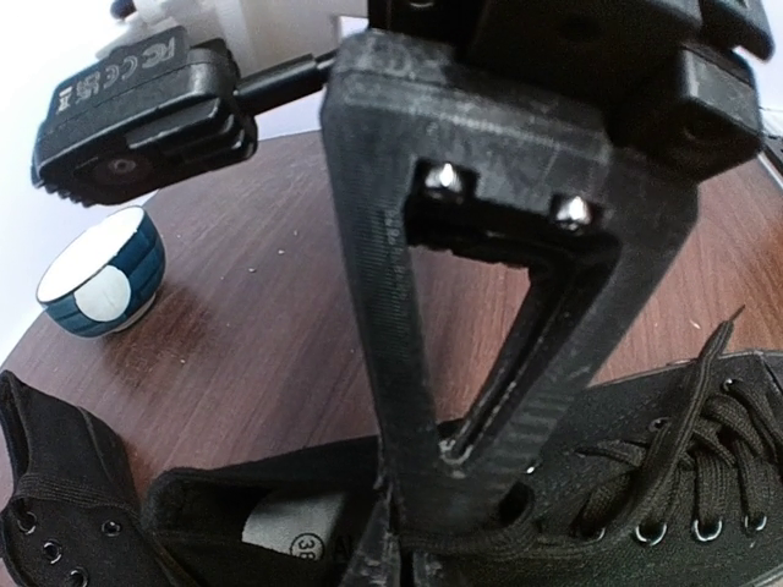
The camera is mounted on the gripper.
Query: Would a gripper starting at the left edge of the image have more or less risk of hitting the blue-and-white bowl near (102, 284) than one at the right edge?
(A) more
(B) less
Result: (A)
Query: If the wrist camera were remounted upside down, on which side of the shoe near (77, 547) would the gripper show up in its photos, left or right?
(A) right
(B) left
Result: (B)
